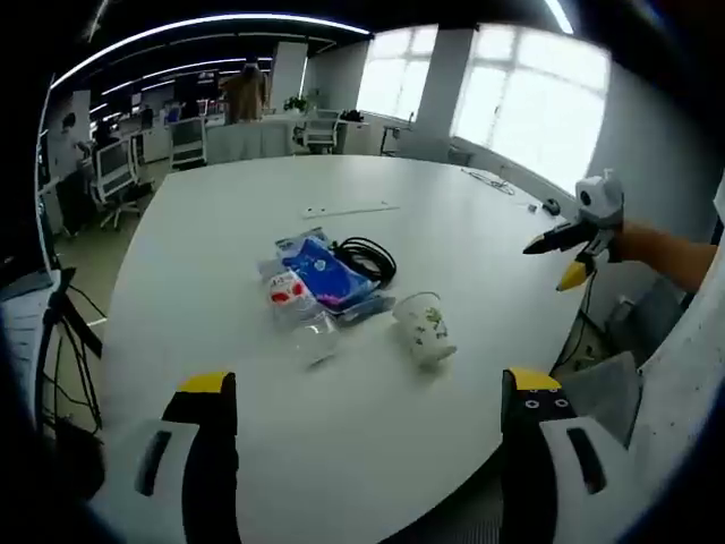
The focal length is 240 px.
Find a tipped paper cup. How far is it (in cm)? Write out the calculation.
Location: (425, 329)
Endpoints: (403, 338), (444, 323)
Apparent size = sqrt((444 - 403)**2 + (338 - 323)**2) = 44 px
Real size ~ 5.6 cm
Depth = focal length * real size / apparent size = 240 * 5.6 / 44 = 30.5 cm
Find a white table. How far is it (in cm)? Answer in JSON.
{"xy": [476, 227], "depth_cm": 69.8}
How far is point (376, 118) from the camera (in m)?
3.56
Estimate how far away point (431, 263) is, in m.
0.49
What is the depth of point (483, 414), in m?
0.24
